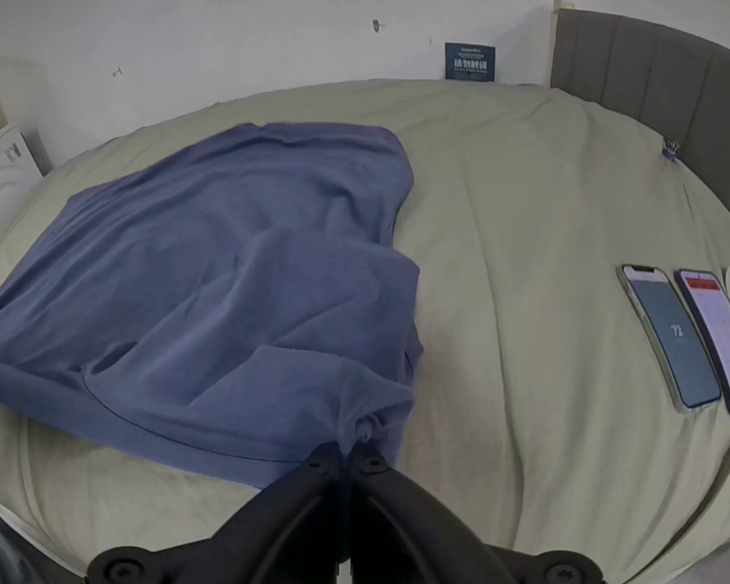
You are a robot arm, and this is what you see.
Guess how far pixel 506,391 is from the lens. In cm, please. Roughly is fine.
In camera coordinates, pixel 506,391 has a depth of 17 cm.

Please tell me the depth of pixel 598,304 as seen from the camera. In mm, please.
Relative to the camera, pixel 598,304 sits at a depth of 204 mm.

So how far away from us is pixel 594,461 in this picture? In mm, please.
The z-distance from the camera to pixel 594,461 is 130 mm.

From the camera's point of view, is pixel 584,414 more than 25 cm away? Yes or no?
No

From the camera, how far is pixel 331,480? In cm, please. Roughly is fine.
Looking through the camera, pixel 331,480 is about 8 cm away.

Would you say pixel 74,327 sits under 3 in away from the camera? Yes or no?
No

